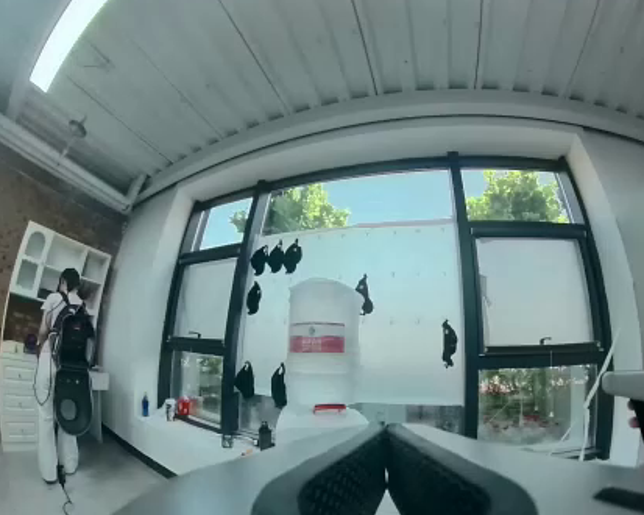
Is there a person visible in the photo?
Yes, on the left.

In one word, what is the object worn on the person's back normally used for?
Carrying

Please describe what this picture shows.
The picture shows a wide-angle view of a room with large dark-framed windows, several black objects hanging in front of a pale panel, a large whitish container with a red label, and a person standing near white shelving on the left.

Judge whether the surface at (579, 344) lies more than 1.4 ft away from the camera.
yes

Distance of the surface at (491, 262) from the lens in feet?
The distance from the camera to the surface at (491, 262) is 4.0 ft.

Tell me how much more distant the surface at (326, 245) is than the point at pixel (318, 358). (Unit: feet)
The range offset of the surface at (326, 245) beyond the point at pixel (318, 358) is 3.7 ft.

